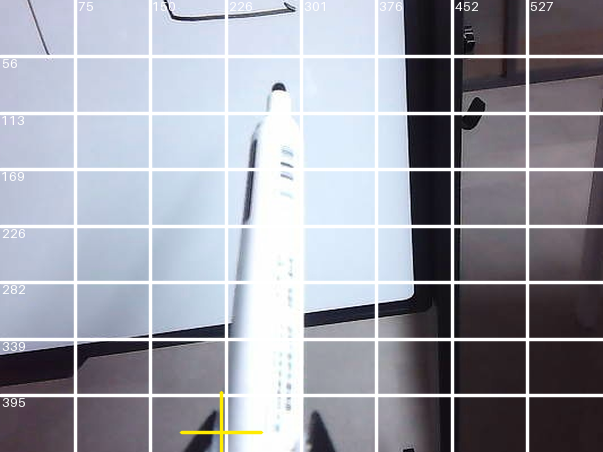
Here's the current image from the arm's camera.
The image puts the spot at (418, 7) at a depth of 13.7 in.
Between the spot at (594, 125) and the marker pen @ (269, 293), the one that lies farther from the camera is the spot at (594, 125).
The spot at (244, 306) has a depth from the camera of 4.0 in.
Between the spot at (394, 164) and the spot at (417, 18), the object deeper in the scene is the spot at (394, 164).
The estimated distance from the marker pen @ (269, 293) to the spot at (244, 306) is 0.2 in.
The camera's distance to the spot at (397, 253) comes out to 17.8 in.
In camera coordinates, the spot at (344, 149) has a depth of 15.8 in.
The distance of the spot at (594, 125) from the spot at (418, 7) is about 102.1 in.
